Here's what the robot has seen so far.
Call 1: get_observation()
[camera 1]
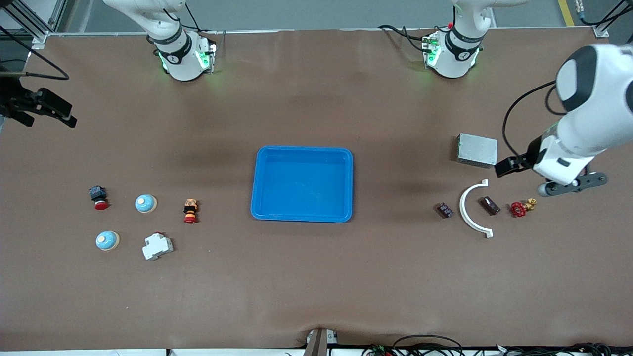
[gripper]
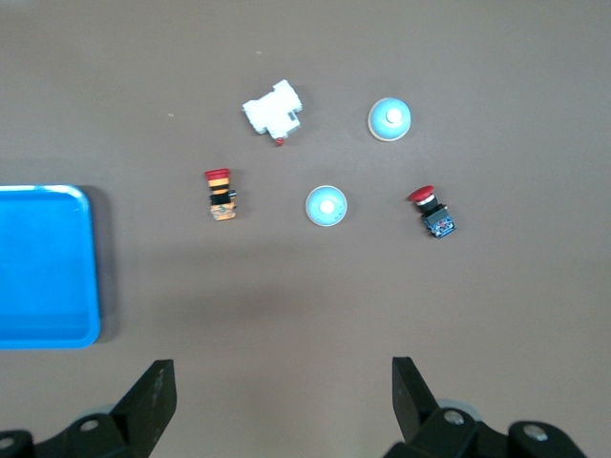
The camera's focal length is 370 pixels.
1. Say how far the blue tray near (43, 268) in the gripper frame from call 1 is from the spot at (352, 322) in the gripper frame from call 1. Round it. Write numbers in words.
fifty-two centimetres
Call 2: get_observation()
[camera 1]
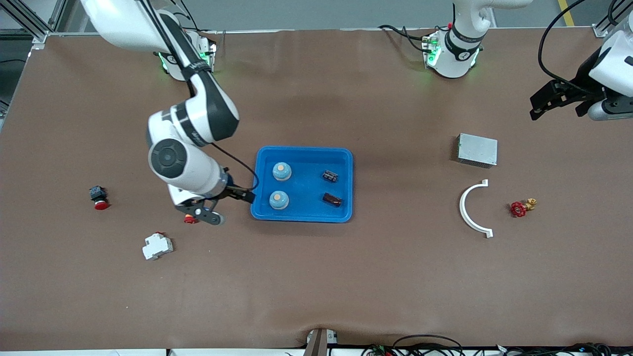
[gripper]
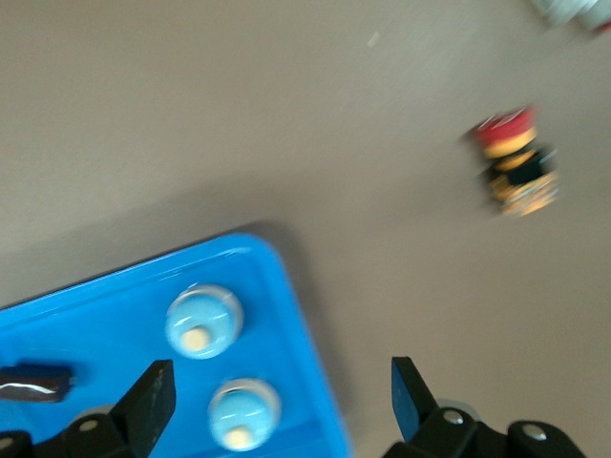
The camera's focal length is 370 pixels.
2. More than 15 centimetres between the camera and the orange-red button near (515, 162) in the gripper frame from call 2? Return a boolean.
true
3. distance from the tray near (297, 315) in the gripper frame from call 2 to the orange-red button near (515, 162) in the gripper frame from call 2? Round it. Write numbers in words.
twenty-one centimetres
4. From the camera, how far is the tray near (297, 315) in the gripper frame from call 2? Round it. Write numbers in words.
thirty-one centimetres
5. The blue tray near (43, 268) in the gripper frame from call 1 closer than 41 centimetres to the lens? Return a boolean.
false
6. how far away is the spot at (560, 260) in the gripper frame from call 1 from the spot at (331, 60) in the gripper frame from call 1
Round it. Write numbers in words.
forty-eight centimetres
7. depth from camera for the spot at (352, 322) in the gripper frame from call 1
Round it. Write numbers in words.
sixty-one centimetres
